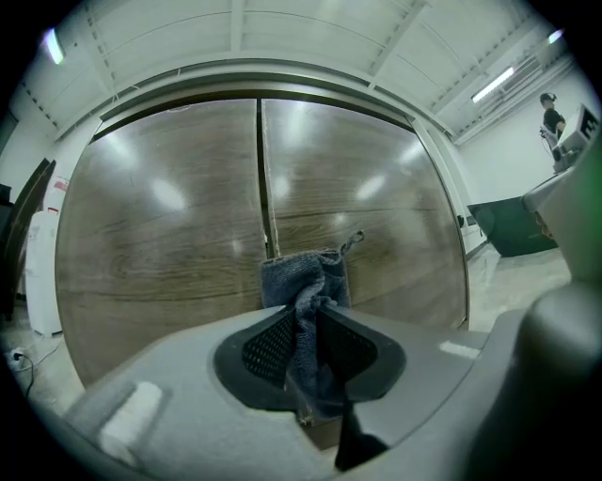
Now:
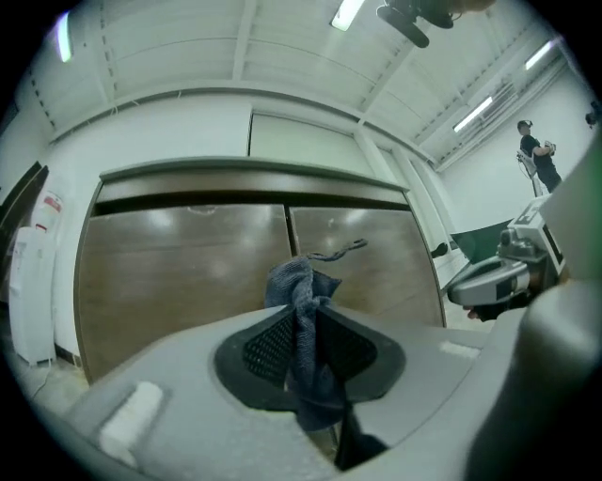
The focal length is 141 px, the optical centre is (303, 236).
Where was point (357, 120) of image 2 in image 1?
[367, 84]
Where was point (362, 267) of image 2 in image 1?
[350, 154]
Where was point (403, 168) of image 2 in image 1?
[420, 136]
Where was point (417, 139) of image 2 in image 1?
[433, 107]
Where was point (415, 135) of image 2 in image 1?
[431, 103]
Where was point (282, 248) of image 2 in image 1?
[249, 126]
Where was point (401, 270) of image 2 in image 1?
[406, 176]
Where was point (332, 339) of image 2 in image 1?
on the gripper
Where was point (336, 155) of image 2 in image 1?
hidden
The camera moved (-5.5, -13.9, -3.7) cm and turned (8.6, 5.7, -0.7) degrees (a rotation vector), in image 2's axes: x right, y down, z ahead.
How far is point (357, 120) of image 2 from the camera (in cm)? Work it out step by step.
In image 1: (367, 84)
Lens distortion: too large to triangulate
Depth by eye: about 182.2 cm
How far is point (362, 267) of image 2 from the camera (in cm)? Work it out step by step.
In image 1: (350, 154)
Lens distortion: too large to triangulate
Depth by eye: about 23.1 cm
